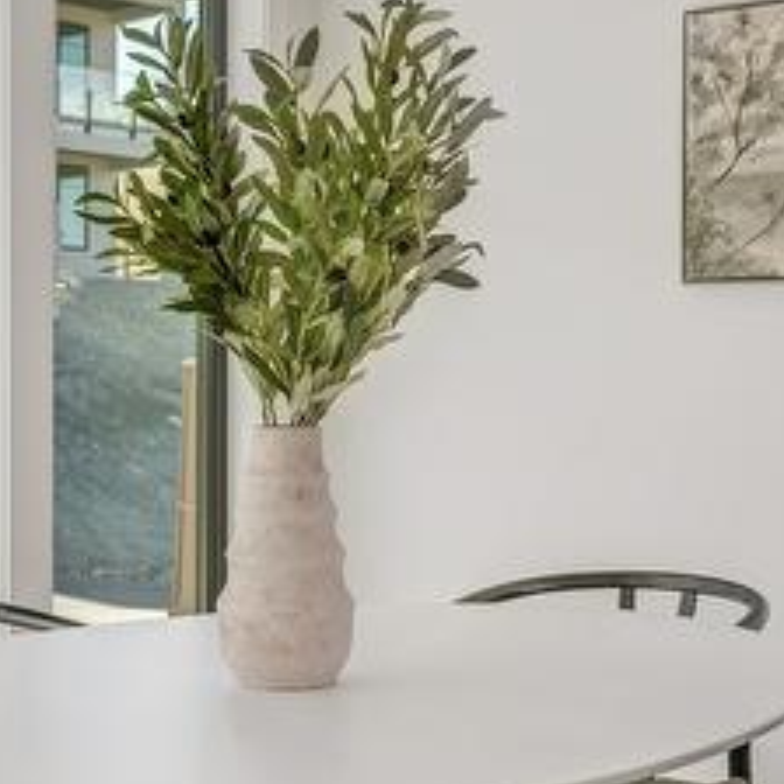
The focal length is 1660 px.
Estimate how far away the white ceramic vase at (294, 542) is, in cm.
178.3
